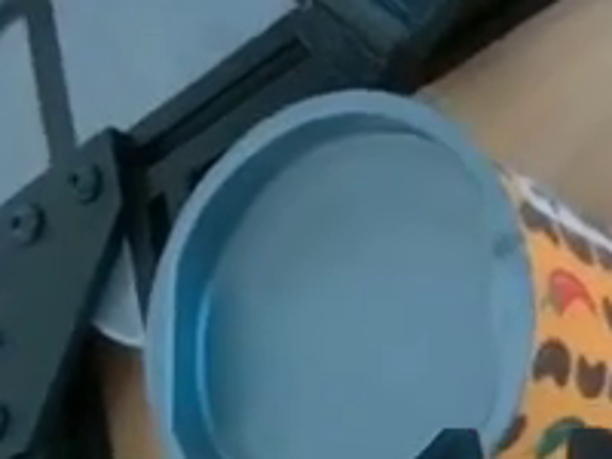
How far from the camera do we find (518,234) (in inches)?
4.70

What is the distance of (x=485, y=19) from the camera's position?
195 millimetres

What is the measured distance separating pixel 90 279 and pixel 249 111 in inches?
2.00

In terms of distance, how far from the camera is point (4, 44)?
1.912 meters

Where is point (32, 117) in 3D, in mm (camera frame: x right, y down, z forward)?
(-464, -189, 1796)

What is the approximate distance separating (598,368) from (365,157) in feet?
0.144

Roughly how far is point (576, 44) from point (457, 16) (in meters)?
0.023

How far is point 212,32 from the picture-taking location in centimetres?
154.3

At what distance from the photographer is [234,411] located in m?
0.149

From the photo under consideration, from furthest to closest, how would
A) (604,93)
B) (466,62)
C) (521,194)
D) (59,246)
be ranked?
(59,246)
(466,62)
(604,93)
(521,194)

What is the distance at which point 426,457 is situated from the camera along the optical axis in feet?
0.310

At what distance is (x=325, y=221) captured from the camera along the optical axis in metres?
0.144

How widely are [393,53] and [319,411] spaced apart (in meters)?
0.071

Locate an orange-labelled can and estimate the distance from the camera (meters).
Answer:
(341, 325), 0.140 meters

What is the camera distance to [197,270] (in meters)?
0.155

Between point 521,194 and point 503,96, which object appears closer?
point 521,194

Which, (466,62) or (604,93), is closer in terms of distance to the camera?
(604,93)

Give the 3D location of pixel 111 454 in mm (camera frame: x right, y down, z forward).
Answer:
(-43, 51, 227)
